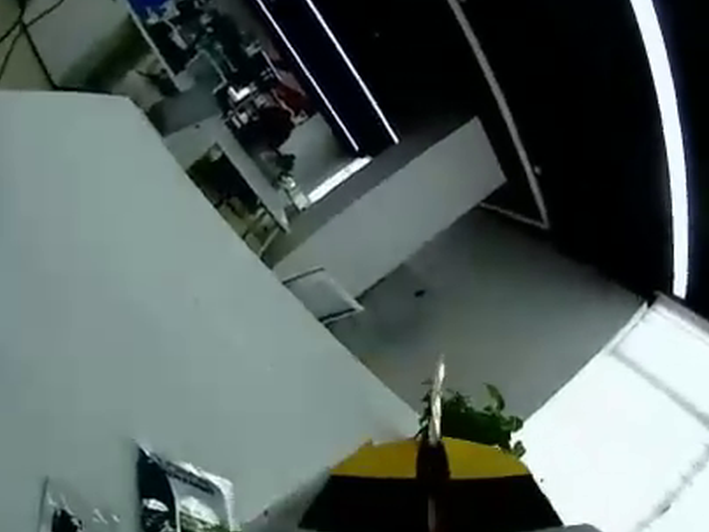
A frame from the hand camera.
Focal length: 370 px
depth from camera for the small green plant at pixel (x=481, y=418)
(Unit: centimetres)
roughly 97.5 centimetres

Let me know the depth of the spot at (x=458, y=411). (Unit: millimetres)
roughly 1018 millimetres

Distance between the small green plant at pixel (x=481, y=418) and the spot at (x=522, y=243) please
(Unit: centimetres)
roughly 299.8 centimetres

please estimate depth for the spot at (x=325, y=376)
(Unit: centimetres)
roughly 95.9 centimetres

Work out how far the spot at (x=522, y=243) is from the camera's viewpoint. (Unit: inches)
roughly 139.9 inches

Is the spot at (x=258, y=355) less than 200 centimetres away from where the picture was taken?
yes

